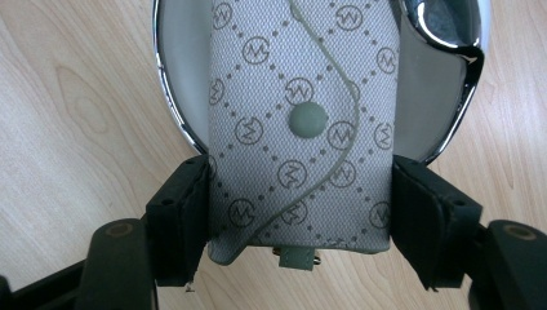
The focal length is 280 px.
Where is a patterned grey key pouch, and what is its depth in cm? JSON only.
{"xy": [305, 53], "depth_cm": 8.0}
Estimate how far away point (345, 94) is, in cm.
8.1
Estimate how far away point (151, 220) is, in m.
0.07
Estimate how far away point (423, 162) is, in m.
0.12
